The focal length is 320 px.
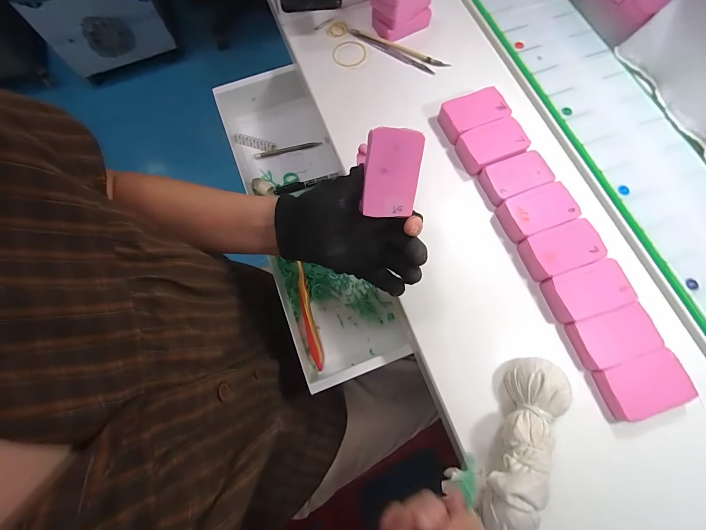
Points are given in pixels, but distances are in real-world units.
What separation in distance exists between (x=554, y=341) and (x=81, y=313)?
1.233 feet

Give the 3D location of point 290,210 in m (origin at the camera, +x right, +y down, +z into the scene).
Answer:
(-0.055, -0.049, 0.289)

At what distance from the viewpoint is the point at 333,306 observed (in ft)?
1.456

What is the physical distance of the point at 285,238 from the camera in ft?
0.973

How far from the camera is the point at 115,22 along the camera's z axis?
1.196m

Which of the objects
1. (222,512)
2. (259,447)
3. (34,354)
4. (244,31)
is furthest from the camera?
(244,31)

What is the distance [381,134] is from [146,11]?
1.496m

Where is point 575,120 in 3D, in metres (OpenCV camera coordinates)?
(0.267, -0.173, 0.388)

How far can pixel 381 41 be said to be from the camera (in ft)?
1.437

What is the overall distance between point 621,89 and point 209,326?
540 millimetres

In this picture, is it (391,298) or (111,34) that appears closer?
(391,298)

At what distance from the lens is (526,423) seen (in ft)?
0.880

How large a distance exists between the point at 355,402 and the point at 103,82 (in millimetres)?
1707

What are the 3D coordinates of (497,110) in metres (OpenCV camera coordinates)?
(0.168, -0.179, 0.375)

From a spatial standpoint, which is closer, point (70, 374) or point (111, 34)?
point (70, 374)

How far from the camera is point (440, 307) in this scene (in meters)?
0.333

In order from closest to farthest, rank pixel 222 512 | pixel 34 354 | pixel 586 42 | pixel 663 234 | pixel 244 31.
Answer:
pixel 34 354 < pixel 222 512 < pixel 663 234 < pixel 586 42 < pixel 244 31

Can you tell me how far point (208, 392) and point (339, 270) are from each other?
0.485 feet

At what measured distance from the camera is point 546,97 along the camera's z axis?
0.398m

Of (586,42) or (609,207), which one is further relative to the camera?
(586,42)

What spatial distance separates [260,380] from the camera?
1.140ft

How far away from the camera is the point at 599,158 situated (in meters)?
0.372

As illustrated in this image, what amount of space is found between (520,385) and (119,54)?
175.9 cm
